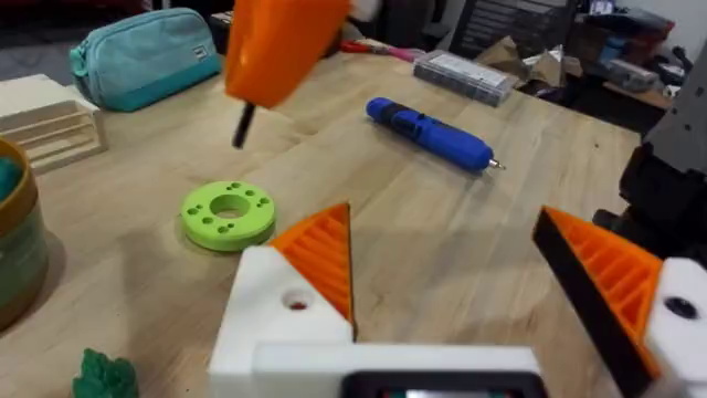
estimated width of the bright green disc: 8.4 cm.
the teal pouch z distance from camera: 54.4 cm.
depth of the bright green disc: 41.2 cm.
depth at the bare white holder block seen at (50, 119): 41.6 cm.
